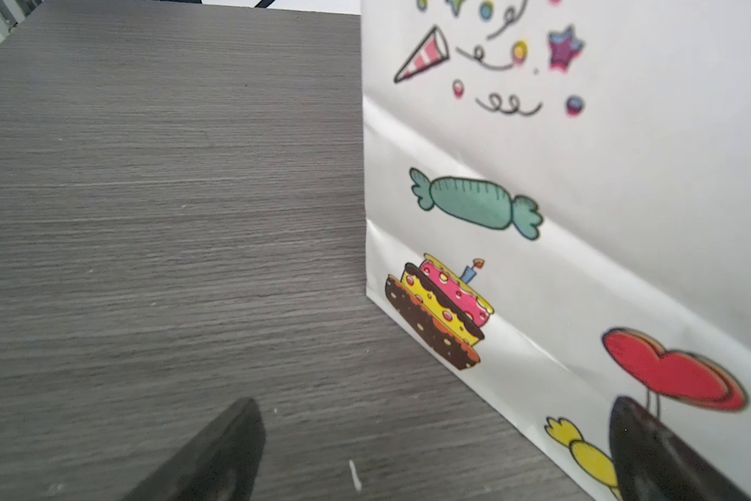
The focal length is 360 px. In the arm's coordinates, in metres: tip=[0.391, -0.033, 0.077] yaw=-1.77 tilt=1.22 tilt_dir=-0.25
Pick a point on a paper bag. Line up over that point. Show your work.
Paper bag: at (647, 94)
Where the gripper would land: (404, 478)
Gap right in the image ≈ 0.035 m
Gap up in the image ≈ 0.036 m
Image right, in the arm's axes = (cos(yaw), sin(yaw)) = (cos(-1.77), sin(-1.77)) = (-0.198, -0.980)
Image up, in the arm's axes = (-sin(yaw), cos(yaw)) = (0.980, -0.198)
Move = gap right · image right + gap up · image up = 0.035 · (-0.198, -0.980) + 0.036 · (0.980, -0.198) = (0.028, -0.041) m
Goal = tip + move = (0.391, -0.033) + (0.028, -0.041) = (0.419, -0.074) m
Length of the move = √(0.028² + (-0.041)²) = 0.050 m
Lined up before the move (within 0.02 m)? 0.050 ≥ 0.02, so no
